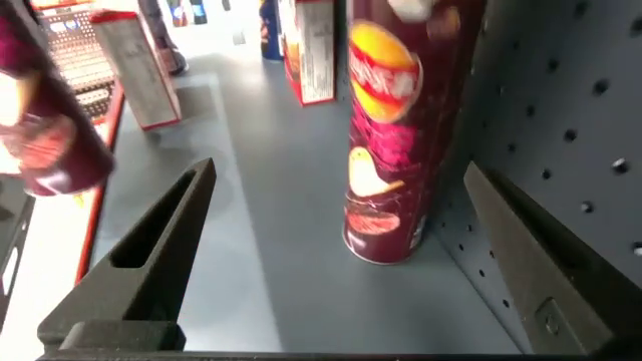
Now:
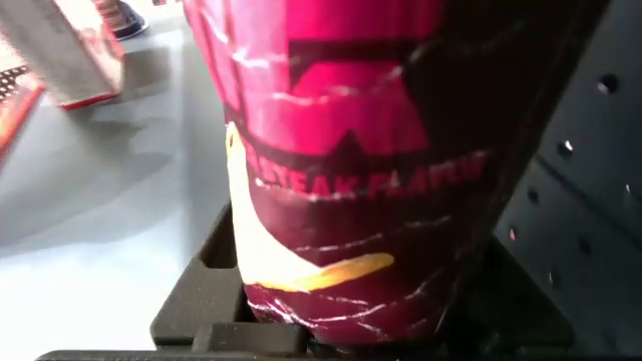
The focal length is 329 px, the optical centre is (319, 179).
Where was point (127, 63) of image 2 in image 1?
[179, 97]
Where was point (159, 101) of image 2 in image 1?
[210, 127]
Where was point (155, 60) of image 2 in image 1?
[199, 95]
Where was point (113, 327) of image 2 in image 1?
[210, 258]
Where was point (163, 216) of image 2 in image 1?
[227, 200]
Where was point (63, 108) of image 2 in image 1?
[144, 130]
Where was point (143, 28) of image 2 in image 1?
[186, 70]
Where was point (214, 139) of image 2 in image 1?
[253, 154]
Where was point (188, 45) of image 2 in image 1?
[223, 84]
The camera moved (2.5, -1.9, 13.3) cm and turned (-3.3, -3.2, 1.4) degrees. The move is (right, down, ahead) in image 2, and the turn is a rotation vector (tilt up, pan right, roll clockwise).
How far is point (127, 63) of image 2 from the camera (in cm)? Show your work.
Match in image 1: (179, 97)
Lens distortion: small
Corrected for the turn = (179, 97) rotated by (3.3, 3.2, -1.4) degrees = (196, 82)
Disparity in x = 196 - 127 = 69 px
Pixels from centre = 196 - 319 = -123 px
Depth = (focal length · move right - pixels from centre · move ahead) / disparity = (329 · 2.5 - (-123) · 13.3) / 69 = (822.5 - (-1635.9)) / 69 = 2458.4 / 69 = 35.6 cm
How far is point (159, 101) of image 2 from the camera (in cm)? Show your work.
Match in image 1: (210, 127)
Lens distortion: small
Corrected for the turn = (210, 127) rotated by (3.3, 3.2, -1.4) degrees = (228, 111)
Disparity in x = 228 - 159 = 69 px
Pixels from centre = 228 - 319 = -91 px
Depth = (focal length · move right - pixels from centre · move ahead) / disparity = (329 · 2.5 - (-91) · 13.3) / 69 = (822.5 - (-1210.3)) / 69 = 2032.8 / 69 = 29.5 cm
